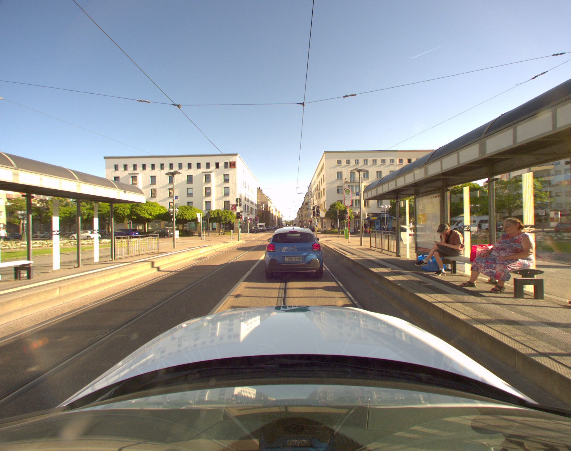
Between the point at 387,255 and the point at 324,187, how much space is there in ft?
139

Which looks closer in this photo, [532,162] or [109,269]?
[532,162]

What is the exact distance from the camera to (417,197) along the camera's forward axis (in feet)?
22.6

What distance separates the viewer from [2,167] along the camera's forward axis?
4.24 meters

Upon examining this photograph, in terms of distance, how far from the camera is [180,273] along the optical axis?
7.16 metres

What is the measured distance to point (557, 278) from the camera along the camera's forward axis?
5.10 metres

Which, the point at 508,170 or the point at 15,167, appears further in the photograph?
the point at 15,167

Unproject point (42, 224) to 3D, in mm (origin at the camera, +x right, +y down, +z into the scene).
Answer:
(-72677, 112, 62932)

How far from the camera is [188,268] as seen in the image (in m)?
7.98

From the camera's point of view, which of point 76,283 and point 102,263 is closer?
point 76,283

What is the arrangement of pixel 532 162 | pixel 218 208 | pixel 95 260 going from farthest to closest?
pixel 218 208
pixel 95 260
pixel 532 162

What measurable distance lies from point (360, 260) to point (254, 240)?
1773cm

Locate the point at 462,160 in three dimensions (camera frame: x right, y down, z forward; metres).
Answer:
(2.86, -1.04, 3.54)

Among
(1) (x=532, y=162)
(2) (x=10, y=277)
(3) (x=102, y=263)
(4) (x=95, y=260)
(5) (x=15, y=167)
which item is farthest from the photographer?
(4) (x=95, y=260)

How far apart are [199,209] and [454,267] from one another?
164 feet

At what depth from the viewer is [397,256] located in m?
8.05

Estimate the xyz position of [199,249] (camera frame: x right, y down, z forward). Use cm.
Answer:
(-492, 137, 1168)

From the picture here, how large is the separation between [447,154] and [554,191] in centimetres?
8276

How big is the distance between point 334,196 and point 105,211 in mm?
44391

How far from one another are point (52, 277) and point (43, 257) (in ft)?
33.7

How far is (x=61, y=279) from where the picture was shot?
5277 millimetres

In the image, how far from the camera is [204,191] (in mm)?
48271

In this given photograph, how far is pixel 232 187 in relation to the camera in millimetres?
48474
